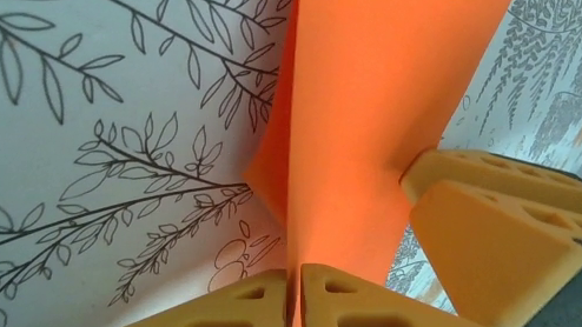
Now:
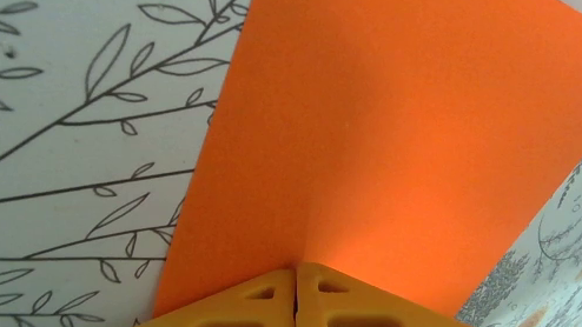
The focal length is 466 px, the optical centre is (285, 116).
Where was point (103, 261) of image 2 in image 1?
[135, 15]
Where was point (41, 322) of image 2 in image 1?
[64, 77]
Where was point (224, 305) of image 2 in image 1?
on the gripper
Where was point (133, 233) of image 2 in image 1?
out of view
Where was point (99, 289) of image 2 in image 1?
[125, 54]
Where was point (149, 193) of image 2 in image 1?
out of view
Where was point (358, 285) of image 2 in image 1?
on the gripper
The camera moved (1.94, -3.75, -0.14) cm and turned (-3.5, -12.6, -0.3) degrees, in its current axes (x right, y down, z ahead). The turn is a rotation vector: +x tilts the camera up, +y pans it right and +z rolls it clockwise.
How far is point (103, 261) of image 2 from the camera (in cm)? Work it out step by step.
In image 1: (135, 15)
Lens distortion: small
With the camera's turn undone = (135, 15) rotated by (3.5, 12.6, 0.3) degrees = (241, -11)
Shift in y = -11 − 261 = -272 px
Pixels from centre = -11 − 116 = -127 px
Depth = (focal length × move down − pixels from centre × move ahead) ÷ shift = (466 × (-3.75) − (-127) × (-0.14)) ÷ (-272) = (-1747.5 − 17.78) ÷ (-272) = -1765.28 ÷ (-272) = 6.5 cm
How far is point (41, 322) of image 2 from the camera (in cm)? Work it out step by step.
In image 1: (64, 77)
Lens distortion: small
With the camera's turn undone = (64, 77) rotated by (3.5, 12.6, 0.3) degrees = (179, 51)
Shift in y = 51 − 322 = -271 px
Pixels from centre = 51 − 116 = -65 px
Depth = (focal length × move down − pixels from centre × move ahead) ÷ shift = (466 × (-3.75) − (-65) × (-0.14)) ÷ (-271) = (-1747.5 − 9.1) ÷ (-271) = -1756.6 ÷ (-271) = 6.5 cm
